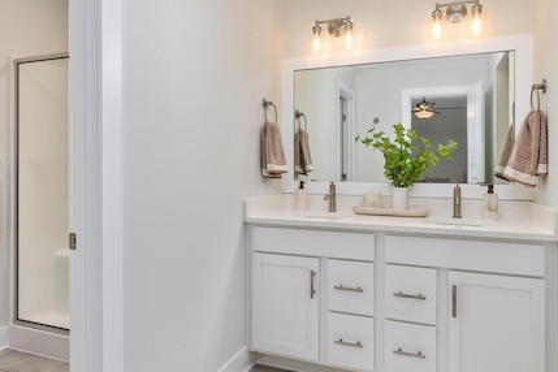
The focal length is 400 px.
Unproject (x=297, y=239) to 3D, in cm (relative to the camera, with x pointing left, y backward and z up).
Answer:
(-11, -228, -31)

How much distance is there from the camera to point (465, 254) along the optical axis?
190 centimetres

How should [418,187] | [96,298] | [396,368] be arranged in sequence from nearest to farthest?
[96,298] < [396,368] < [418,187]

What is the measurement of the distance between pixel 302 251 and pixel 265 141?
2.51 feet

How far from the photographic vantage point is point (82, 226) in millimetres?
1429

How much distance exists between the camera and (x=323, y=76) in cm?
280

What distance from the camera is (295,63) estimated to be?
112 inches

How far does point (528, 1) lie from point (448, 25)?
1.47 ft

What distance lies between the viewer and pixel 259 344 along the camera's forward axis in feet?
7.77

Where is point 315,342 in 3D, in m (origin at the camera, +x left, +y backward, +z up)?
(-0.20, -2.22, -0.86)

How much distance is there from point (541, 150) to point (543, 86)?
0.34 m

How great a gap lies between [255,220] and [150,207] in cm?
80

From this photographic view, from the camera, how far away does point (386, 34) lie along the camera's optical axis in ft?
8.56

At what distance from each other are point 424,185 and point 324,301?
98cm

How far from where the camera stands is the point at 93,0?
1.41 meters

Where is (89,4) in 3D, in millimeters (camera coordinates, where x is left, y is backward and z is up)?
(646, -1409, 621)

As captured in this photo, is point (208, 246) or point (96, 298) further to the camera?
point (208, 246)

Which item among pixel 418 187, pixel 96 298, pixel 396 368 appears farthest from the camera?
pixel 418 187

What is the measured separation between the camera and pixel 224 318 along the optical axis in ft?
7.21

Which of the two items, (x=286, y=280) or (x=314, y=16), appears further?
(x=314, y=16)

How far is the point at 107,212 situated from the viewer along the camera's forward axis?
4.68 feet

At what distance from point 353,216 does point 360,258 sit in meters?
0.41
